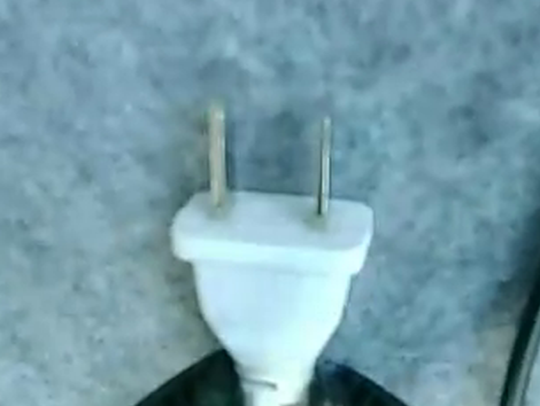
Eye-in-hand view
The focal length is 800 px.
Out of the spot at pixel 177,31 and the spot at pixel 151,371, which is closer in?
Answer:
the spot at pixel 177,31
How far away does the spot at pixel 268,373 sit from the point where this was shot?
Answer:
108 mm
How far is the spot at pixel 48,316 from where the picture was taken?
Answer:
120 mm
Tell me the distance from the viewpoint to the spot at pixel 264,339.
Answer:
104 mm
